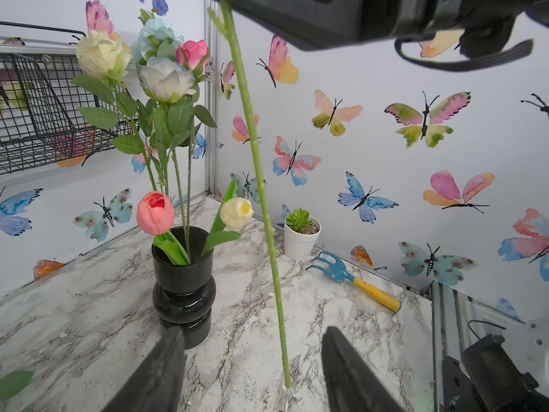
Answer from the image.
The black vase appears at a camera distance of 35 centimeters.
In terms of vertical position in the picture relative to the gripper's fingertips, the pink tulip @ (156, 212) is further up.
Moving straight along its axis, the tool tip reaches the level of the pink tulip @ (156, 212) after 13 centimeters.
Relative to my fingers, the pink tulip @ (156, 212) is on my left.
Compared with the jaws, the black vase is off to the left.
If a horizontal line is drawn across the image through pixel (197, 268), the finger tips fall below it.
